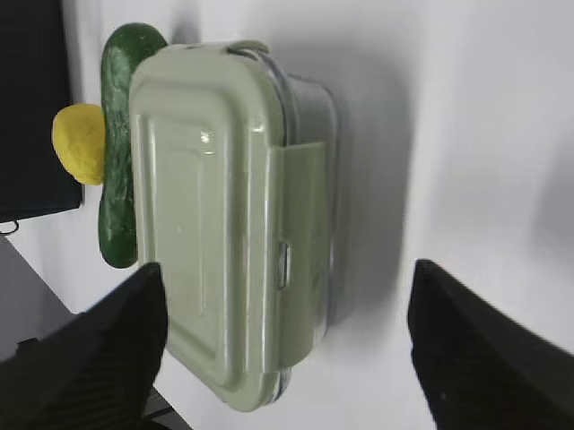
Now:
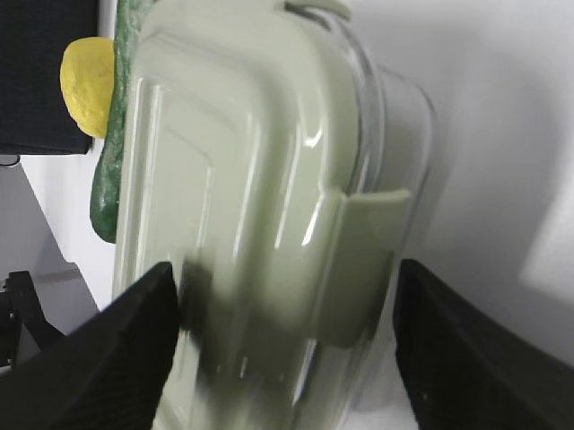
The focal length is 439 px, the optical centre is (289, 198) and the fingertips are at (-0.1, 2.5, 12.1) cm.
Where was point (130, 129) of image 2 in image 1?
[135, 154]
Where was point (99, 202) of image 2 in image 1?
[107, 233]
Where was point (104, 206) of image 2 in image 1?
[112, 235]
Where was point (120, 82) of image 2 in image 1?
[112, 130]
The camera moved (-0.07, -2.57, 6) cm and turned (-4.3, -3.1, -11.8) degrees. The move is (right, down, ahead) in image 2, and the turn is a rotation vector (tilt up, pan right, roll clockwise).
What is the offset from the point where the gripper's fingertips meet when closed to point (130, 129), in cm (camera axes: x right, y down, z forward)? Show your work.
In image 1: (135, 154)
Lens distortion: small
With the camera's turn undone = (135, 154) rotated by (4.3, 3.1, 11.8) degrees = (175, 93)
Shift in x = 175 - 130 = 45 px
Pixels from centre = 175 - 289 = -114 px
Depth = (focal length * move right - pixels from centre * move ahead) / shift = (439 * (-0.07) - (-114) * 6) / 45 = (-30.73 - (-684)) / 45 = 653.27 / 45 = 14.5 cm
Right of the camera = (x - centre x) * depth / focal length = (130 - 289) * 14.5 / 439 = -5.3 cm
Down from the camera = (y - centre y) * depth / focal length = (129 - 198) * 14.5 / 439 = -2.3 cm
Offset = (right, down, depth) - fingertips = (-5.3, -2.3, 14.5) - (-0.1, 2.5, 12.1) = (-5.2, -4.8, 2.4) cm
Would the fingertips close on that exact spot? no
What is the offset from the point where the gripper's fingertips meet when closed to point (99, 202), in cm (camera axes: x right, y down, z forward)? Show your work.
In image 1: (107, 233)
Lens distortion: small
With the camera's turn undone = (107, 233) rotated by (4.3, 3.1, 11.8) degrees = (134, 165)
Shift in y = 165 - 202 = -37 px
Pixels from centre = 165 - 198 = -33 px
Depth = (focal length * move down - pixels from centre * move ahead) / shift = (439 * (-2.57) - (-33) * 6) / (-37) = (-1128.23 - (-198)) / (-37) = -930.23 / (-37) = 25.1 cm
Right of the camera = (x - centre x) * depth / focal length = (99 - 289) * 25.1 / 439 = -10.9 cm
Down from the camera = (y - centre y) * depth / focal length = (202 - 198) * 25.1 / 439 = 0.2 cm
Offset = (right, down, depth) - fingertips = (-10.9, 0.2, 25.1) - (-0.1, 2.5, 12.1) = (-10.8, -2.3, 13.0) cm
Would the fingertips close on that exact spot? no
